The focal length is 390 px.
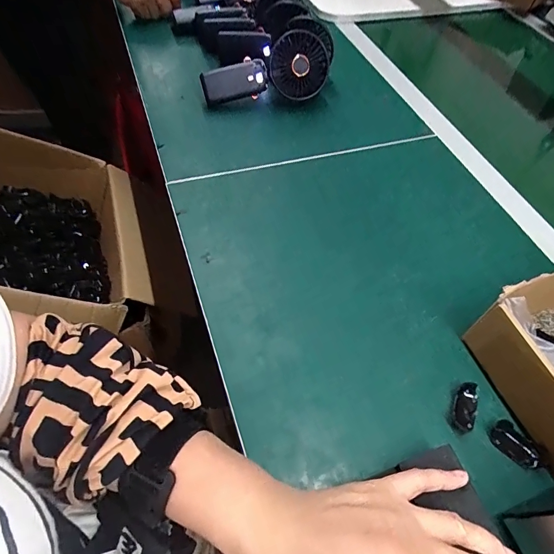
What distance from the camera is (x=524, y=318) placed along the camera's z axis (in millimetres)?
343

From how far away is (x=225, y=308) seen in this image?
402mm

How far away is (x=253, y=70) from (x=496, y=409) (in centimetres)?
58.7

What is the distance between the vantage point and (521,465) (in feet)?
1.07

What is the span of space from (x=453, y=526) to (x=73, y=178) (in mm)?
1148

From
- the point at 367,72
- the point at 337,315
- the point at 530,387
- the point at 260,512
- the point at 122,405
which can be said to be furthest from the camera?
the point at 367,72

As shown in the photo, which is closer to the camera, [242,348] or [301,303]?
[242,348]

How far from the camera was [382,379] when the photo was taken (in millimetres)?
366

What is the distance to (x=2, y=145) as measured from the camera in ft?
3.13

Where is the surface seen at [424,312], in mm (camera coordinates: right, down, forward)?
(158, 38, 414)

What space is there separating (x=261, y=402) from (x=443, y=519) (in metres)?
0.16

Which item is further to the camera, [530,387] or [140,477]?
[530,387]

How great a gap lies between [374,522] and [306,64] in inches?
24.04

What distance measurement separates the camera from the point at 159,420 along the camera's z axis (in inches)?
10.16

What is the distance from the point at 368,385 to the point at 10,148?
1.05 meters

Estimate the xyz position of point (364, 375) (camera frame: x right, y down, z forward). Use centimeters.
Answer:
(8.3, 9.4, 36.7)

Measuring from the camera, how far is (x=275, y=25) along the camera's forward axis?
2.395 ft

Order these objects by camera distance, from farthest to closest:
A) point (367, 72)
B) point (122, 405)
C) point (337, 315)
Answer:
point (367, 72) → point (337, 315) → point (122, 405)

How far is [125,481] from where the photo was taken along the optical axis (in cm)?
24.5

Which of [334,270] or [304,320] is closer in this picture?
[304,320]

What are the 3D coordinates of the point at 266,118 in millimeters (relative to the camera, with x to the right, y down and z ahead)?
(-19, -300, 731)

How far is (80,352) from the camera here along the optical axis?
28.6cm

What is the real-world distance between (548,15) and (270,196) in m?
0.83
